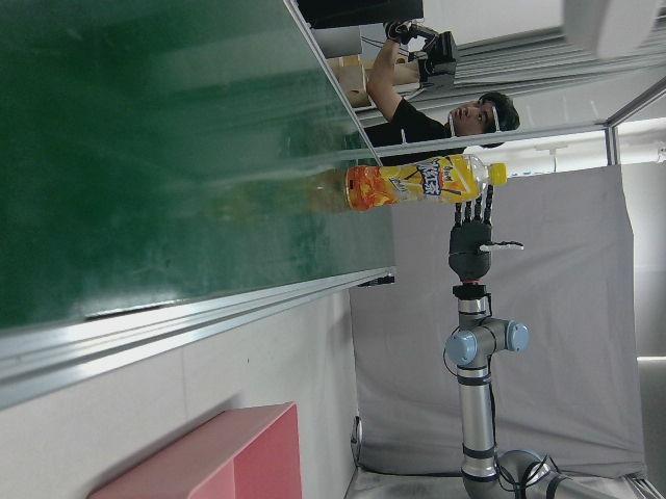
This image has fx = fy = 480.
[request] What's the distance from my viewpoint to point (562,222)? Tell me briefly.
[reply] Point (562,222) appears at a camera distance of 1.59 m.
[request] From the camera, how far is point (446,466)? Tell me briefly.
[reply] Measured from the camera, point (446,466) is 1.62 m away.
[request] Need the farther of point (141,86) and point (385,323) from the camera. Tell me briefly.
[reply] For point (141,86) versus point (385,323), the deeper object is point (385,323).
